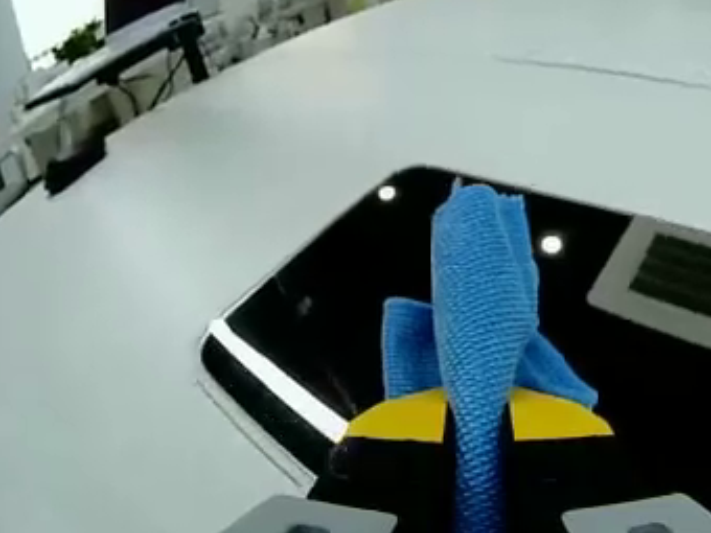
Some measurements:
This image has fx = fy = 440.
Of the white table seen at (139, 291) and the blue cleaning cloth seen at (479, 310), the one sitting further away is the white table.
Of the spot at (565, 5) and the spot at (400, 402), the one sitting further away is the spot at (565, 5).
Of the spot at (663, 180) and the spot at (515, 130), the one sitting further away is the spot at (515, 130).
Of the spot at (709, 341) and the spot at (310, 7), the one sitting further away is the spot at (310, 7).
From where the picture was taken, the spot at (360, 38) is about 57 centimetres away.
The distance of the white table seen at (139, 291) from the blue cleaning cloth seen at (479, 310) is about 21 centimetres.
